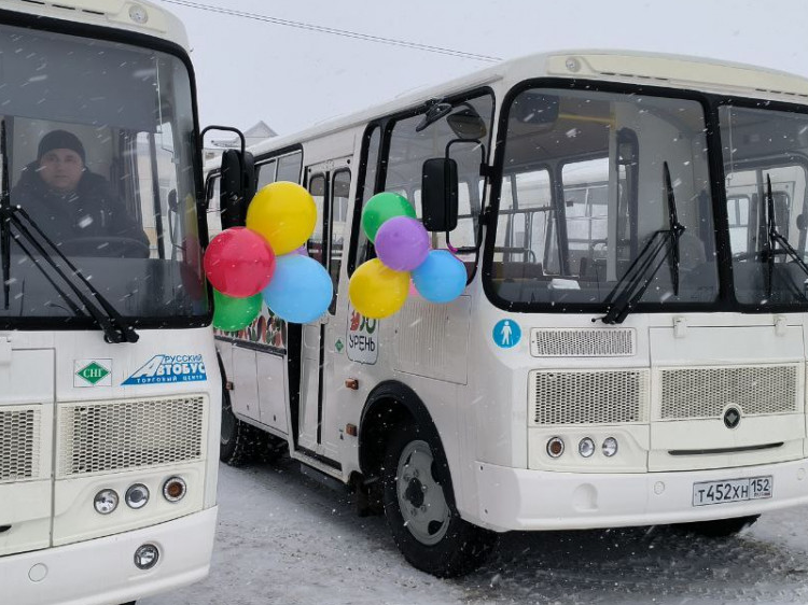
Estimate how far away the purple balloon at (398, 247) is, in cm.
500.8
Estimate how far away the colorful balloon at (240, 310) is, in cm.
448.4
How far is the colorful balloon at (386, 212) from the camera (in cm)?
553.9
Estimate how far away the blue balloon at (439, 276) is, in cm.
503.5
